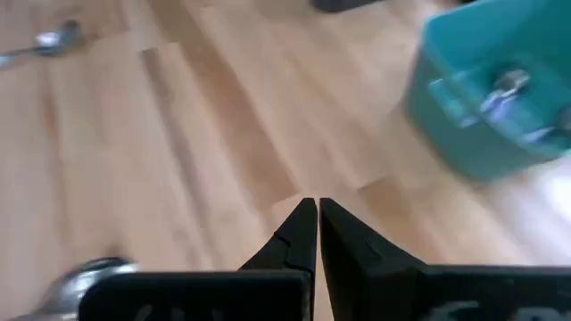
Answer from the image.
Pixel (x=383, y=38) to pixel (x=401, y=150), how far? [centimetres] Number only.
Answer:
15.7
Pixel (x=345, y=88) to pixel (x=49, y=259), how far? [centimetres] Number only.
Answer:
29.6
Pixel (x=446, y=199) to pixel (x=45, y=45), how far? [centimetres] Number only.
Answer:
43.4
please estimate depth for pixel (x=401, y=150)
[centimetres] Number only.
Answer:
27.1
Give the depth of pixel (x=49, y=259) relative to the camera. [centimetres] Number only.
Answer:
21.2
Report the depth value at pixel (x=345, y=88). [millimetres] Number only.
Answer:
306
